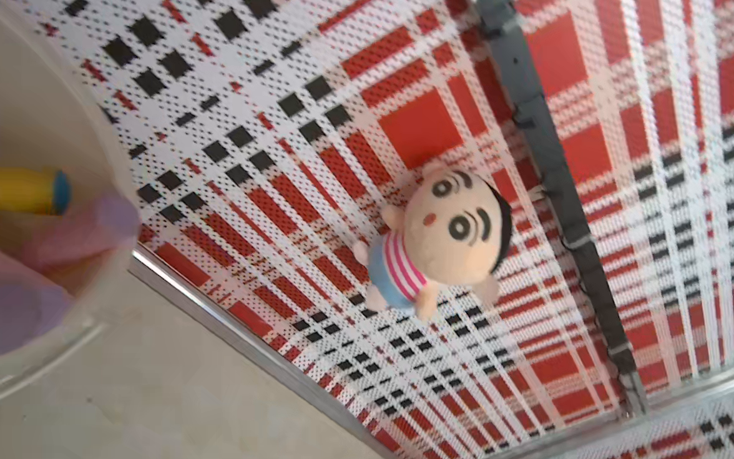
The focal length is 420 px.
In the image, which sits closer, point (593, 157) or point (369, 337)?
point (593, 157)

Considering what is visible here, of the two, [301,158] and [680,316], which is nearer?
[301,158]

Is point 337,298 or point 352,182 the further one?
point 337,298

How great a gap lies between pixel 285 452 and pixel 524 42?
533 mm

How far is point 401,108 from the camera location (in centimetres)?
44.6

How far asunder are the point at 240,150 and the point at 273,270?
0.166m

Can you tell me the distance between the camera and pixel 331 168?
498 mm

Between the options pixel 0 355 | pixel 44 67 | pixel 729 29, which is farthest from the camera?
pixel 729 29

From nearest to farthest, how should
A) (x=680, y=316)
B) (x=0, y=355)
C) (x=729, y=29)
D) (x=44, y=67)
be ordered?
(x=0, y=355)
(x=44, y=67)
(x=729, y=29)
(x=680, y=316)

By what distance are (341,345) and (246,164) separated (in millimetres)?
313

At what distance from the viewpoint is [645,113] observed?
1.365 ft

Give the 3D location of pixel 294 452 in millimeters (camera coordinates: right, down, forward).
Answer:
(-93, 282, 579)

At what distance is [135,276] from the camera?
518 millimetres

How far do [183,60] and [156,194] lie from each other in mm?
161

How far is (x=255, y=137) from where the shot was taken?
0.483m

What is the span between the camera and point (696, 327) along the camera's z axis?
60.2 centimetres

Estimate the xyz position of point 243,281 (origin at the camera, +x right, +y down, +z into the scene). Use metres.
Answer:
(-0.161, 0.069, 0.613)

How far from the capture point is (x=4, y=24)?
0.951 ft

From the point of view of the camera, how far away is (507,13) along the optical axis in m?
0.344

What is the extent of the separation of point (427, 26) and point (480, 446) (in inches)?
29.72

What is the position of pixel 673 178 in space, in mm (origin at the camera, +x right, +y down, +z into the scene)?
(373, -59, 456)

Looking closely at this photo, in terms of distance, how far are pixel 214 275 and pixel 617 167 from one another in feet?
1.733

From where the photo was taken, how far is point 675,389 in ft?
2.268
